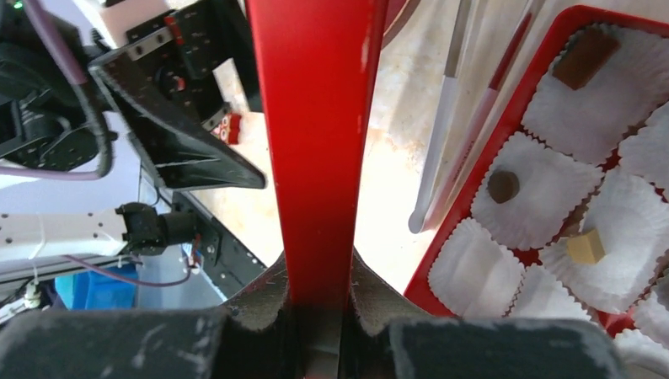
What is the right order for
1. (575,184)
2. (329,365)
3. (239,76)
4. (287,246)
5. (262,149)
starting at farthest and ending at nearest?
(262,149), (239,76), (575,184), (329,365), (287,246)

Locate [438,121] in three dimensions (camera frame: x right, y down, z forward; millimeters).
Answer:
(97, -64, 341)

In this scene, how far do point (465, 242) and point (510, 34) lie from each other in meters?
0.18

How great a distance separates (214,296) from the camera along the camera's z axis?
686 millimetres

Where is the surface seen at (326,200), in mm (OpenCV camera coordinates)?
(-1, 2, 65)

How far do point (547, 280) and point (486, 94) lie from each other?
0.16 meters

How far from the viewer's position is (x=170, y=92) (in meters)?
0.28

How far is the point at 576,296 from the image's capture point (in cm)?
27.6

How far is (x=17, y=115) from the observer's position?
1.020 ft

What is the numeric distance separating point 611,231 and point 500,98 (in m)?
0.13

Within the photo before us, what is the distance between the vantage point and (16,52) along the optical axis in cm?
24.3

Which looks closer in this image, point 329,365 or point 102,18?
point 329,365

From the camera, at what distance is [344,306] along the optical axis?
3.07 inches

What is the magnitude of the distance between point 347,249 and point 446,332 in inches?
1.61

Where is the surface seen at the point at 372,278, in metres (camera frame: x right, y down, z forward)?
(0.010, 0.024, 0.096)

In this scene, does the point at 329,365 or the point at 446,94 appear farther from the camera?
the point at 446,94

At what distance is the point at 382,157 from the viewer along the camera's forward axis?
39.2 cm

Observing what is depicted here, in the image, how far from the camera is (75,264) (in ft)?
2.71

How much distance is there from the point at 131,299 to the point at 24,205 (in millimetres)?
314

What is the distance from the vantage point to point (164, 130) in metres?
0.24

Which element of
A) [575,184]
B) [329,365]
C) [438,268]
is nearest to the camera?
[329,365]

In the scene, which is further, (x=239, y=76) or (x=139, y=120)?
(x=239, y=76)

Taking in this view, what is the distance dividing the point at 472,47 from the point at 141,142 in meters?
0.27
